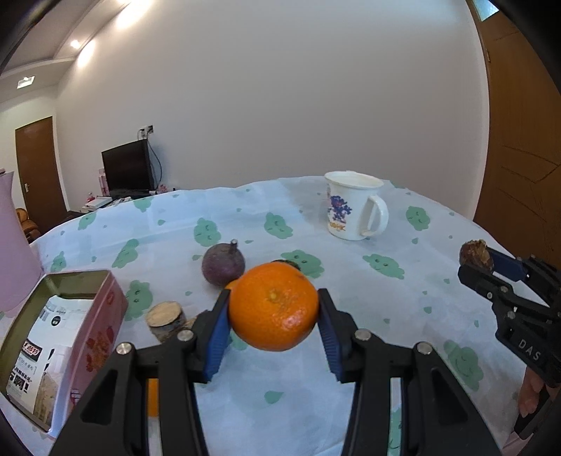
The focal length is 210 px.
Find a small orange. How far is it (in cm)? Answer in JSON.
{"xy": [273, 307], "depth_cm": 8.9}
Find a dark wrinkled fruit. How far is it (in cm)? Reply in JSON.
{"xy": [223, 260], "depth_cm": 22.1}
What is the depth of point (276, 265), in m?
0.11
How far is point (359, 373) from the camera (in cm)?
6.2
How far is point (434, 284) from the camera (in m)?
0.23
